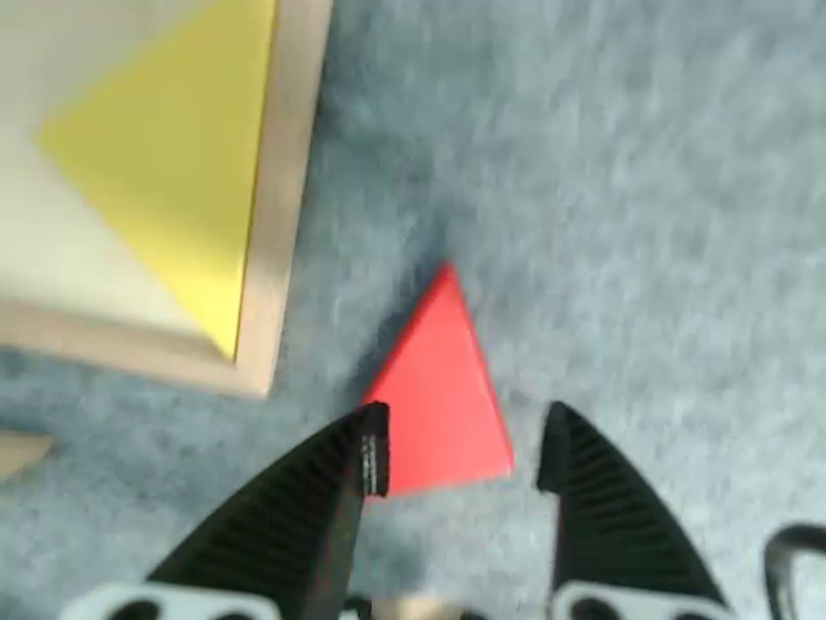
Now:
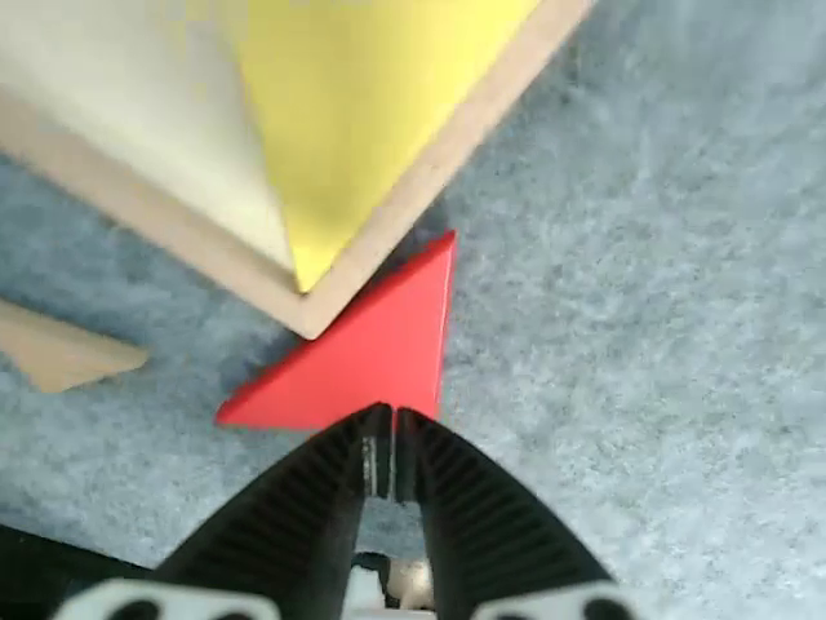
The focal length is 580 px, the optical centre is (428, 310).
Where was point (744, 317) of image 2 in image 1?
[619, 274]
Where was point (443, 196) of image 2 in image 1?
[261, 225]
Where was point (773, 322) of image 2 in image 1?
[653, 272]
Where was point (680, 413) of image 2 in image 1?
[596, 391]
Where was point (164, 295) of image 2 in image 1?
[47, 381]
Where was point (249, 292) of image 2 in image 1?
[108, 362]
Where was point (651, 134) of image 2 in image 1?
[437, 112]
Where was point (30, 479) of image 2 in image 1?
[5, 579]
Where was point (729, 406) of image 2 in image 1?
[645, 372]
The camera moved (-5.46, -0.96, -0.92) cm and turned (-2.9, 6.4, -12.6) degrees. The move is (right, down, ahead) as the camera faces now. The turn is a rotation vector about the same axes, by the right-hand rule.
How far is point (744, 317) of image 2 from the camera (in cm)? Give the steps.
Same point in image 1: (619, 274)
Lens distortion: small
Without the rotation = (619, 274) rotated by (2.9, -6.4, 12.6) degrees = (557, 281)
Disparity in x = 557 − 744 = -187 px
Pixels from centre = 557 − 428 = 129 px
Depth = (focal length × move right − pixels from centre × move ahead) / disparity = (580 × (-5.46) − 129 × (-0.92)) / (-187) = (-3166.8 − (-118.68)) / (-187) = -3048.12 / (-187) = 16.3 cm
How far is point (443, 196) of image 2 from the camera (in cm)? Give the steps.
Same point in image 1: (261, 225)
Lens distortion: small
Without the rotation = (261, 225) rotated by (2.9, -6.4, 12.6) degrees = (214, 148)
Disparity in x = 214 − 443 = -229 px
Pixels from centre = 214 − 428 = -214 px
Depth = (focal length × move right − pixels from centre × move ahead) / disparity = (580 × (-5.46) − (-214) × (-0.92)) / (-229) = (-3166.8 − 196.88) / (-229) = -3363.68 / (-229) = 14.7 cm
